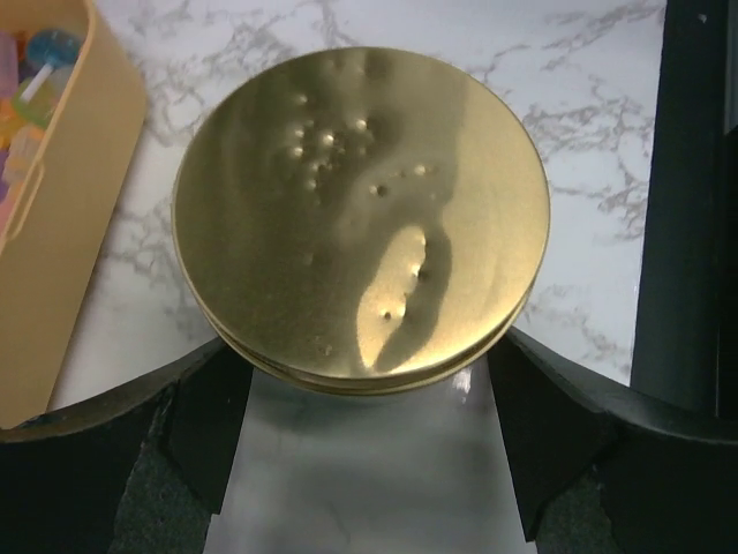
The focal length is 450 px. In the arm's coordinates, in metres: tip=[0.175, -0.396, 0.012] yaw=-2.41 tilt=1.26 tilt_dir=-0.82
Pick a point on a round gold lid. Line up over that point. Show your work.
Round gold lid: pixel (361, 219)
Going straight down, the gripper lands at: (370, 335)
Error right in the picture ≈ 0.002 m
Error up in the picture ≈ 0.007 m
Picture right, in the arm's axes = (cos(yaw), sin(yaw)) = (cos(-2.41), sin(-2.41)) = (-0.744, -0.668)
Picture up, in the arm's axes = (-sin(yaw), cos(yaw)) = (0.668, -0.744)
Move = error right * picture right + error up * picture up = 0.002 * (-0.744, -0.668) + 0.007 * (0.668, -0.744) = (0.003, -0.007) m
Goal = tip + move = (0.175, -0.396) + (0.003, -0.007) = (0.178, -0.403) m
Distance to move = sqrt(0.003^2 + (-0.007)^2) = 0.008 m
Lined up before the move (within 0.02 m)? 0.008 < 0.02, so yes
